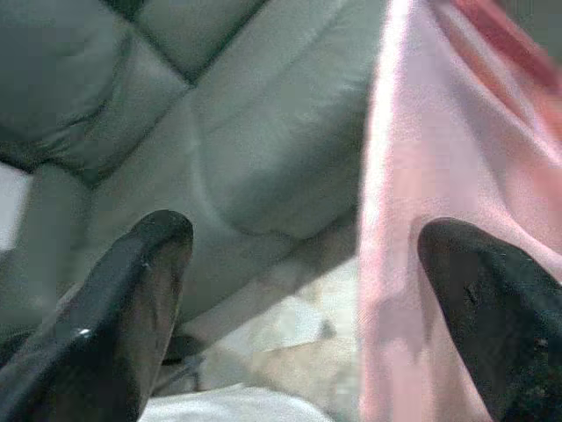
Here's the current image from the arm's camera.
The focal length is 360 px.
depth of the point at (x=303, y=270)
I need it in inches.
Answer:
40.3 inches
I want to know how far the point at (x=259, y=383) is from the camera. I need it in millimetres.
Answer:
998 millimetres
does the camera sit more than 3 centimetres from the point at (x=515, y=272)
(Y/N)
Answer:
Y
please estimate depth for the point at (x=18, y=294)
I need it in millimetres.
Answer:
886 millimetres
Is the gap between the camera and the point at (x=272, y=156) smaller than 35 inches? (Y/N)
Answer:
Y
